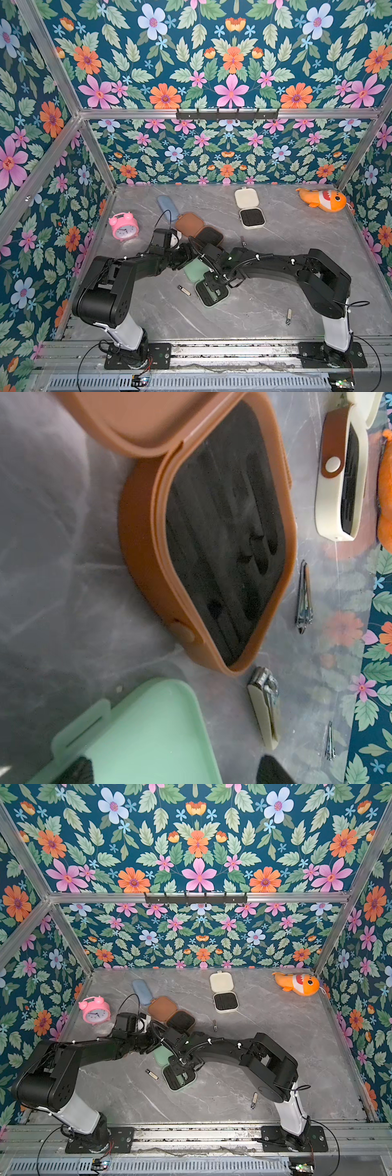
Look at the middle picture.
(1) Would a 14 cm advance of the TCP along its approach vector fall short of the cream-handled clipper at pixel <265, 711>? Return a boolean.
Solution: false
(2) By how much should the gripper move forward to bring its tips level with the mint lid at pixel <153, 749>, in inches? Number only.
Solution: 0.9
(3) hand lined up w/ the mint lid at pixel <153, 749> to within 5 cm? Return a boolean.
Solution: true
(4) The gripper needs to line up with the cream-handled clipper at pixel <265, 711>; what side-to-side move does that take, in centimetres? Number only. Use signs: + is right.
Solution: 6.4
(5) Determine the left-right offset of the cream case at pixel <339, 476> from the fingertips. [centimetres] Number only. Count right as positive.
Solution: 14.1
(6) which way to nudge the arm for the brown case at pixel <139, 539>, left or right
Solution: left
